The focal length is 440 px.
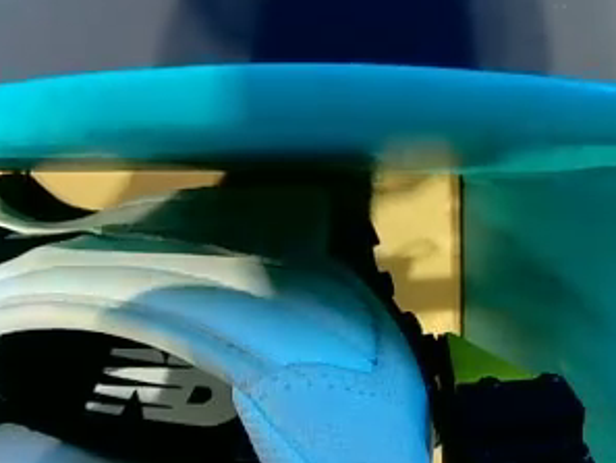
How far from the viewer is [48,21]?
186 mm

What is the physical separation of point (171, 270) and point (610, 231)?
3.74 inches

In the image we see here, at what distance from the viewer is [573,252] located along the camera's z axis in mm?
97

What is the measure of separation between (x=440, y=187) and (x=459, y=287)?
1.86 inches

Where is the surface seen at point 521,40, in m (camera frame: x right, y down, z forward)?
(0.102, -0.092, 0.180)

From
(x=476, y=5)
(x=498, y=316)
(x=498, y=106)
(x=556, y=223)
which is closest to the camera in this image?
(x=498, y=106)

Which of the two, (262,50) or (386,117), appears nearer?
(386,117)

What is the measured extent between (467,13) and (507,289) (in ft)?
0.429

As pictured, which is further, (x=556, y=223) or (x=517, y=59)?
(x=517, y=59)

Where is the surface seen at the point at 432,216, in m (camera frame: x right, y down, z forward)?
(0.055, -0.006, 0.188)

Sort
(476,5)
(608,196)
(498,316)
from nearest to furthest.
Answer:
(608,196)
(498,316)
(476,5)

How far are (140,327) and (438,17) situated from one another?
179mm

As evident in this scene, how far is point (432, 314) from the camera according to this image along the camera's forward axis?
0.636 ft

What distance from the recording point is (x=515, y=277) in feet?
0.445

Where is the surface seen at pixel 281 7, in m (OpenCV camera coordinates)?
(-0.016, -0.100, 0.182)

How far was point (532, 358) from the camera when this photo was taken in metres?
0.124

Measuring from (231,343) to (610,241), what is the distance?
0.081 metres

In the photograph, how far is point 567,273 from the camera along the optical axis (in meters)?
0.101

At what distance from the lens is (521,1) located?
0.177 meters

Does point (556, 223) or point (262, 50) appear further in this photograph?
point (262, 50)

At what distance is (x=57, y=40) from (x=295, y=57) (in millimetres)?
131

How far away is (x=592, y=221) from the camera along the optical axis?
0.087 m

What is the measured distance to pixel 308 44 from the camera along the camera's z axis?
0.184 metres
